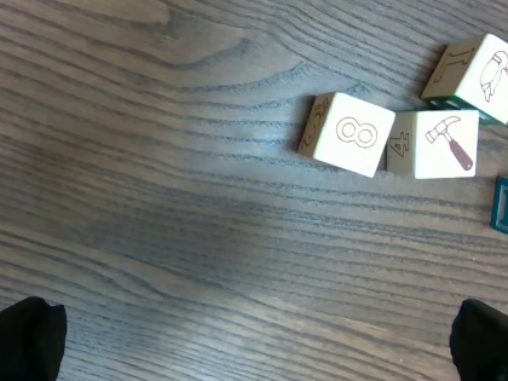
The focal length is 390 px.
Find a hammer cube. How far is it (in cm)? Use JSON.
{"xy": [432, 140], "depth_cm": 17.3}
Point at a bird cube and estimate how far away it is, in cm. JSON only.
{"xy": [484, 71], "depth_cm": 17.1}
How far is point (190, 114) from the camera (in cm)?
18.9
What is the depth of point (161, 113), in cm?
18.7
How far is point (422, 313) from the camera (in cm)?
21.9
